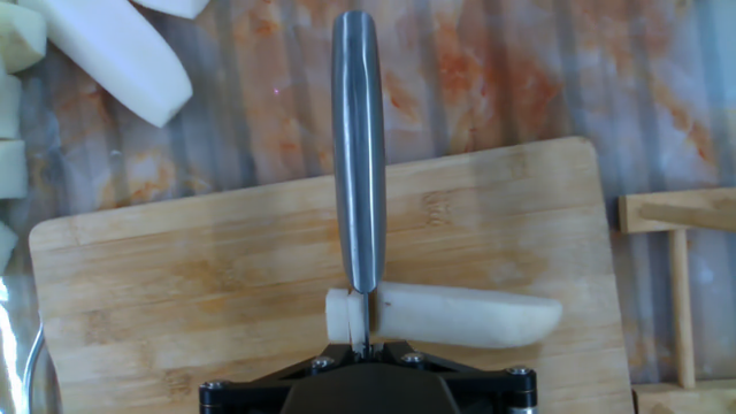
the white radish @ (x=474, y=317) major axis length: 3.8 inches
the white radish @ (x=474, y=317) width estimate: 1.2 inches
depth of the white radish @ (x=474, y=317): 10.9 inches
